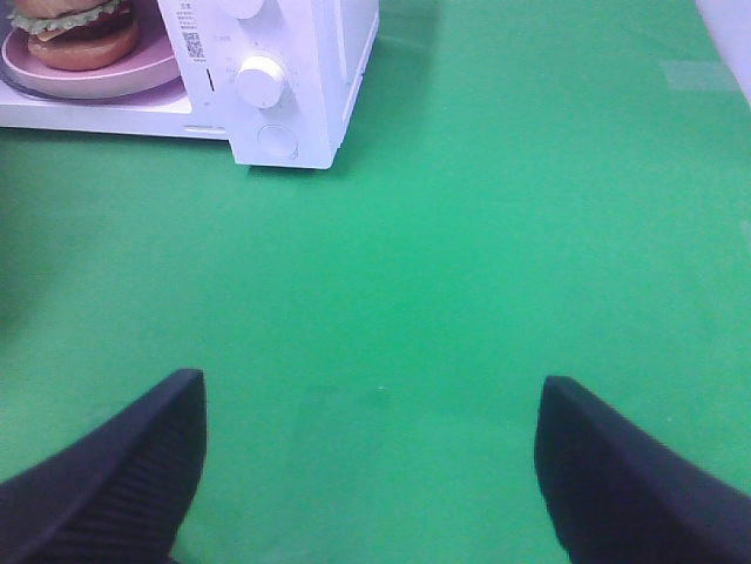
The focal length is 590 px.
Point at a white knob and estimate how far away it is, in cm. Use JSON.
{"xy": [259, 81], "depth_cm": 45.1}
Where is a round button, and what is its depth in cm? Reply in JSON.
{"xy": [277, 140], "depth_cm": 50.9}
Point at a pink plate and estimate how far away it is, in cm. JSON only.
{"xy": [149, 67], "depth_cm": 52.1}
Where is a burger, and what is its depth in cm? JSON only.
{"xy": [74, 34], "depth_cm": 52.5}
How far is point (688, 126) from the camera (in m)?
0.563
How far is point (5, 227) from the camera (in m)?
0.513
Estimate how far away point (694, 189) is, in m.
0.507
